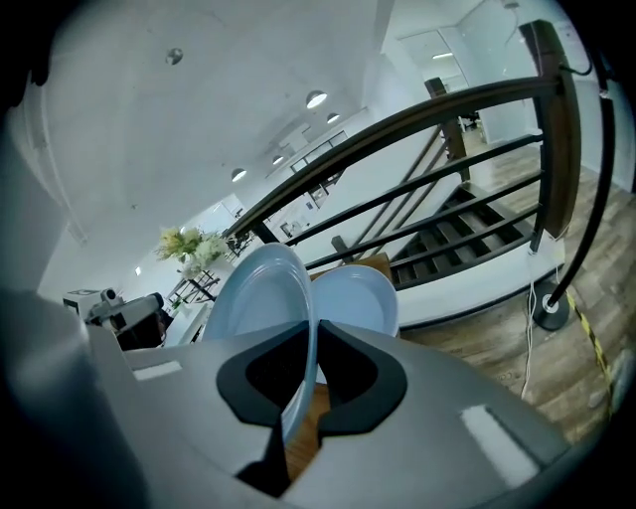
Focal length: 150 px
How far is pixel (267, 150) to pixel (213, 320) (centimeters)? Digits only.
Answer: 733.5
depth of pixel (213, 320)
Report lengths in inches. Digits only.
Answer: 7.0
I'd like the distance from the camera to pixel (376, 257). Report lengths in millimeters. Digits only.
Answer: 397
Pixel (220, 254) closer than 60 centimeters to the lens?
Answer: Yep
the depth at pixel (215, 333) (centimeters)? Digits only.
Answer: 17.0
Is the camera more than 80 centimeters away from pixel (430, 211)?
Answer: Yep
